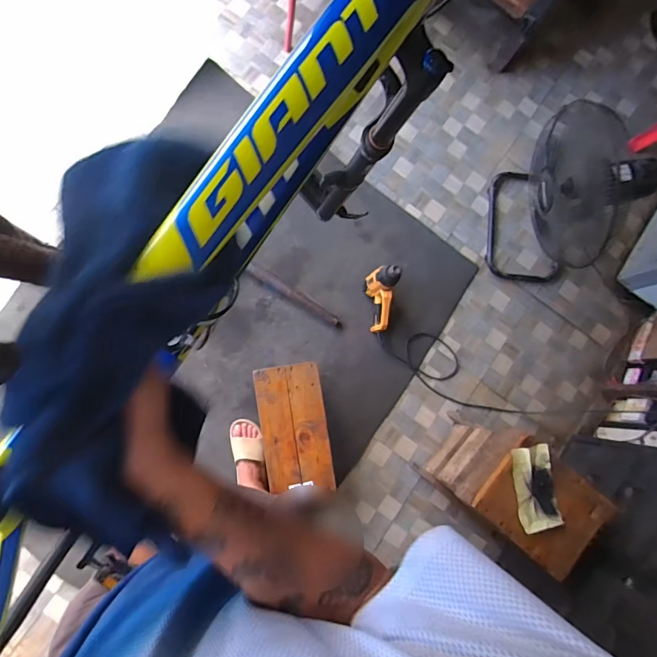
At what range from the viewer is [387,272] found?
1.319m

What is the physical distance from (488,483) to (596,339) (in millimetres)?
853

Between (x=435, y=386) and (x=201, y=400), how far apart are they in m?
1.303

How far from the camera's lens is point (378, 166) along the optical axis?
1.583m

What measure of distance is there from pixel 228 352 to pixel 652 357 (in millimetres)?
1497

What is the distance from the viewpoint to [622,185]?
111.0 centimetres

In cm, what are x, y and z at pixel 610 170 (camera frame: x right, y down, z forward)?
(73.5, -41.4, 115.4)

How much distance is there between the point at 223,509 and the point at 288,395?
0.930 m

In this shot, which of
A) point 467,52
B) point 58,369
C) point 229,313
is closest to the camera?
point 58,369

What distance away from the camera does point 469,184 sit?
5.356ft

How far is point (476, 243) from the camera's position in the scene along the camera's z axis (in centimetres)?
162.8

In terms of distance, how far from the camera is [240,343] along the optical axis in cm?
148.4

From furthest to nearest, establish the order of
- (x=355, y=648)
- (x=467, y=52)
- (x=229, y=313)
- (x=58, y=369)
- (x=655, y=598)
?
1. (x=467, y=52)
2. (x=229, y=313)
3. (x=655, y=598)
4. (x=355, y=648)
5. (x=58, y=369)

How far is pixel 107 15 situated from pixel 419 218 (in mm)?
1291

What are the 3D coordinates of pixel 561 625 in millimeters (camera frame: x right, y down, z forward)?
(136, 174, 246)

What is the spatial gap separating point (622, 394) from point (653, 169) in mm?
832

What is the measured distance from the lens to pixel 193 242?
28.5 centimetres

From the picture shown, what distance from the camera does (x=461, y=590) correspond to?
0.995 ft

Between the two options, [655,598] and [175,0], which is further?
[175,0]

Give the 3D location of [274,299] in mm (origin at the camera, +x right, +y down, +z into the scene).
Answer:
(-199, -104, 1505)

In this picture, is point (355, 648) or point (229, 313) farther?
point (229, 313)

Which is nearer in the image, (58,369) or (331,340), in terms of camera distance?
(58,369)

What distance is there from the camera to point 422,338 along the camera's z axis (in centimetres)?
156.0
